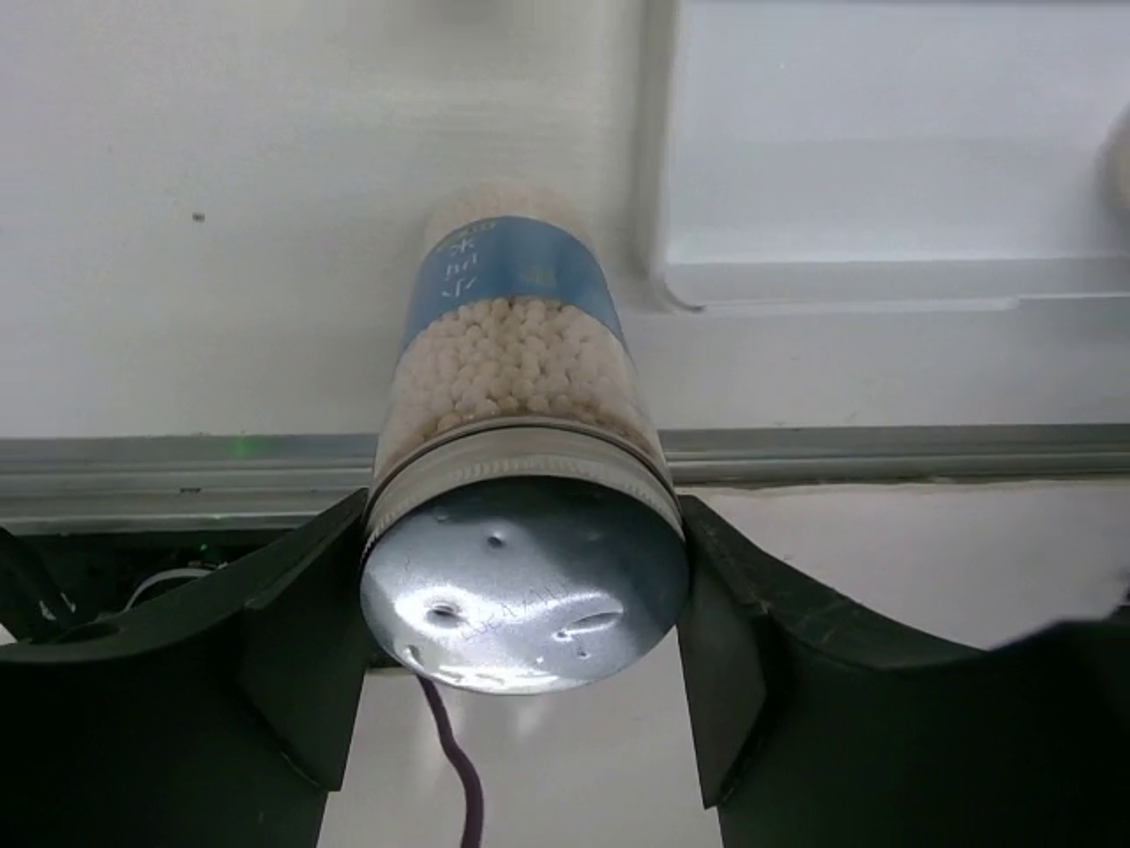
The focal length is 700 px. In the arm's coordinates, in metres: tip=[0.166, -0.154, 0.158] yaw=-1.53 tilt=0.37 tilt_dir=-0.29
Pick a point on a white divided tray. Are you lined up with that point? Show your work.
White divided tray: pixel (873, 158)
Going straight down, the gripper lands at: (526, 508)
Offset right in the image ≈ 0.141 m
Offset up in the image ≈ 0.046 m
Image right, in the arm's axes = (cos(yaw), sin(yaw)) = (cos(-1.53), sin(-1.53)) = (0.041, -0.999)
Image up, in the arm's axes = (-sin(yaw), cos(yaw)) = (0.999, 0.041)
Move = offset right * image right + offset up * image up = 0.141 * (0.041, -0.999) + 0.046 * (0.999, 0.041) = (0.052, -0.139) m
New position = tip + move = (0.166, -0.154) + (0.052, -0.139) = (0.218, -0.293) m
Length of the move = sqrt(0.052^2 + (-0.139)^2) = 0.148 m
Lined up (within 0.02 m)? 0.148 >= 0.02, so no
